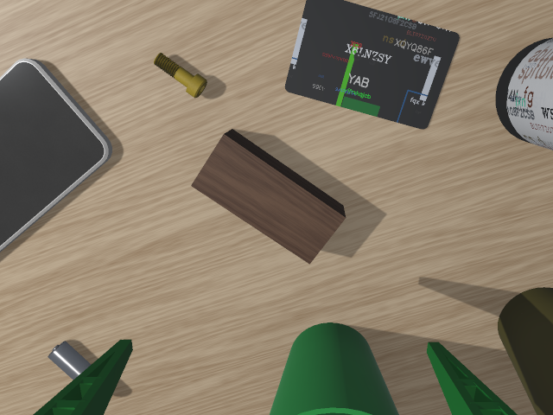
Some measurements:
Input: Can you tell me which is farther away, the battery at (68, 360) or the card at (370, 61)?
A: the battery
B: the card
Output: A
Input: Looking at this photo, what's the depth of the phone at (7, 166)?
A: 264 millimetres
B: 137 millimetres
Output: A
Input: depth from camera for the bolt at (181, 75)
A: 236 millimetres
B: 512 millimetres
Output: A
